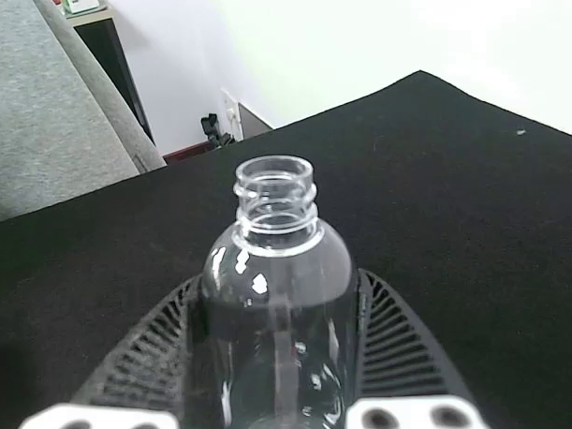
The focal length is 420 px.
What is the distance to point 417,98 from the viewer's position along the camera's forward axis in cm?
48.1

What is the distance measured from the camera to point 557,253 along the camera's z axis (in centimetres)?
29.2

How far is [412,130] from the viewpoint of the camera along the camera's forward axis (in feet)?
1.42

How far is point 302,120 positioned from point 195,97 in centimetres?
101.4

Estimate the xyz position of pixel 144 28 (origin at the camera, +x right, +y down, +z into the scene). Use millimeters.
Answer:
(-420, -552, 1265)

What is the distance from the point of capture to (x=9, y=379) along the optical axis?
287mm

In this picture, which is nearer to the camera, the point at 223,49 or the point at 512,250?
the point at 512,250

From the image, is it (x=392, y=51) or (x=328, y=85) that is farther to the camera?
(x=328, y=85)

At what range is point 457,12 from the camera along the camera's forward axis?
463 millimetres

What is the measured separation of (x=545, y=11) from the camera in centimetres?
38.3

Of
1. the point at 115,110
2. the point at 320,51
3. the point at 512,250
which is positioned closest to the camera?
the point at 512,250

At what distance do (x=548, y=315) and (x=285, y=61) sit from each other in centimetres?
71.9

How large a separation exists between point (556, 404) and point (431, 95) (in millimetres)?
351

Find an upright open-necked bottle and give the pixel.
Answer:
[275, 227]

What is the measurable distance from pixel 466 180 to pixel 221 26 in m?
0.90

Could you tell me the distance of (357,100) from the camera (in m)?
0.50

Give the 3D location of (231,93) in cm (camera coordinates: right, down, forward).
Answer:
(-15.5, -34.6, 121.1)

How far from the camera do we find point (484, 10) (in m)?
0.43
